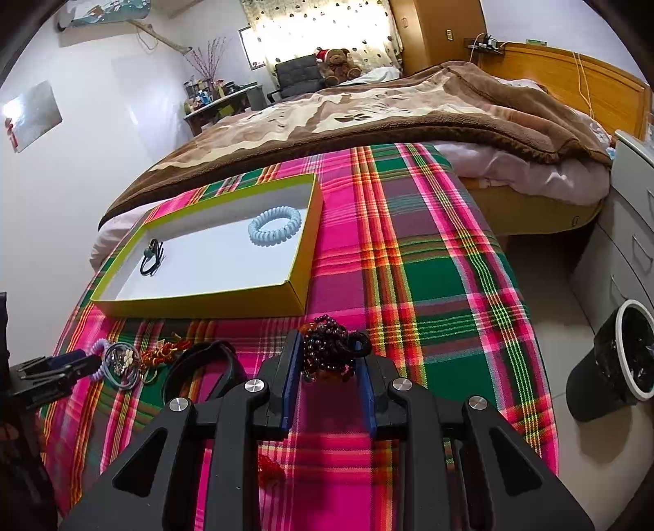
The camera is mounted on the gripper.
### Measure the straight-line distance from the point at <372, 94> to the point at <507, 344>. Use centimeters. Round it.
It's about 139 centimeters.

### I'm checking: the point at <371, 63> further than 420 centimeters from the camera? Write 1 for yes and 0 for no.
0

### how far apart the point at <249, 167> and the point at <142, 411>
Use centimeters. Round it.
They're about 50 centimeters apart.

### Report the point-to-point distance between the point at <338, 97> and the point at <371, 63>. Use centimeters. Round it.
I get 128 centimeters.

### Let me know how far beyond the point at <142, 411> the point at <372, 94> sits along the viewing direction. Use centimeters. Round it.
About 93 centimeters further away.

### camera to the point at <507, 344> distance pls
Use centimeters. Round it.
Around 11 centimeters.

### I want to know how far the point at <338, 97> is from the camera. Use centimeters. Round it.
Roughly 113 centimeters from the viewpoint.

